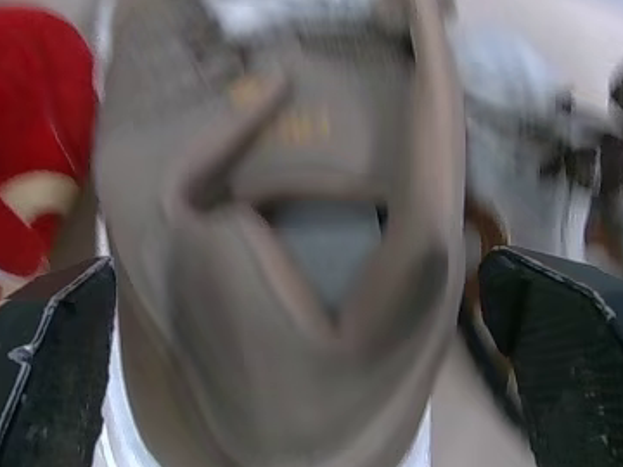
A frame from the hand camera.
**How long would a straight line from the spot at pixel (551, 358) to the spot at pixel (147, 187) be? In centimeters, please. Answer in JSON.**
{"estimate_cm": 7.5}

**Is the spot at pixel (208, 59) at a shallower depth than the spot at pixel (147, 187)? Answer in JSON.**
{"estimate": false}

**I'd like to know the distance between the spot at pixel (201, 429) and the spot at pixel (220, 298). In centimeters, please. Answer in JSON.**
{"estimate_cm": 2.2}

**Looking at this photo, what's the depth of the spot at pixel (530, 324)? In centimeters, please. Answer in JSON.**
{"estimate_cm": 9.3}

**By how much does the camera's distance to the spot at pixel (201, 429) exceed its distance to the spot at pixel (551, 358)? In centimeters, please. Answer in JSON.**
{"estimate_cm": 2.1}

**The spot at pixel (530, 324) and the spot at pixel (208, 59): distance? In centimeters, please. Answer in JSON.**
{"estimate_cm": 8.8}

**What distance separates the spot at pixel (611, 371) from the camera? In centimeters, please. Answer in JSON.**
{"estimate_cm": 7.4}

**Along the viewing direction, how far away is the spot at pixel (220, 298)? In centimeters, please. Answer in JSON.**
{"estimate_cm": 10.5}

